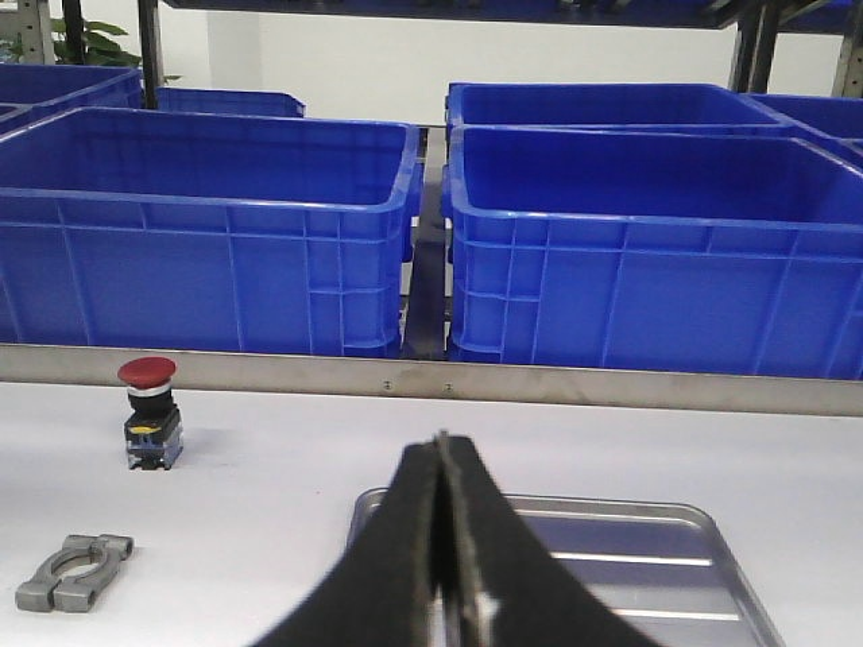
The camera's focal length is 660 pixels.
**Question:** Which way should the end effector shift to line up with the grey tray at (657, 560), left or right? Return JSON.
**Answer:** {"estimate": "right"}

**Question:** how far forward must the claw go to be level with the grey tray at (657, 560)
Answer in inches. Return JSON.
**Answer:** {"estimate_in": 9.1}

